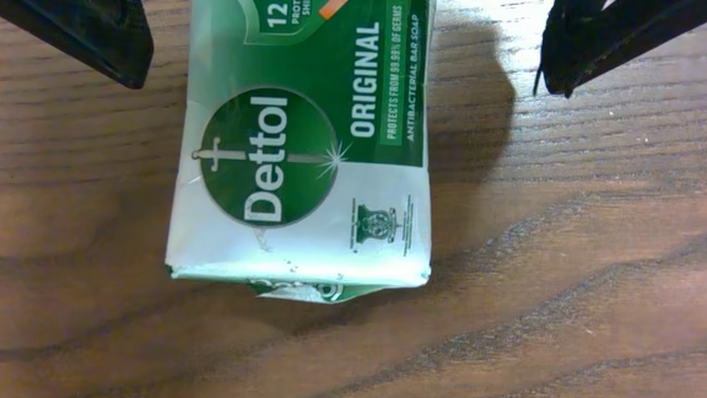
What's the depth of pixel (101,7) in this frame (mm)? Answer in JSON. {"answer_mm": 82}
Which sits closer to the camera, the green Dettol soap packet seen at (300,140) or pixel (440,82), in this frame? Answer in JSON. {"answer": "green Dettol soap packet seen at (300,140)"}
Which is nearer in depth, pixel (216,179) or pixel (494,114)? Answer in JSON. {"answer": "pixel (216,179)"}
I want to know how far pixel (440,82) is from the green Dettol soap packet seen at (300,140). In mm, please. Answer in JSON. {"answer_mm": 52}
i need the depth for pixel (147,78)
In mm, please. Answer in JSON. {"answer_mm": 108}
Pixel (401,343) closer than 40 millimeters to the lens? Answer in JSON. {"answer": false}
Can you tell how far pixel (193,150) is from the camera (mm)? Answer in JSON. {"answer_mm": 78}
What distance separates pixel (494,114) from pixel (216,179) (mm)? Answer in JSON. {"answer_mm": 75}
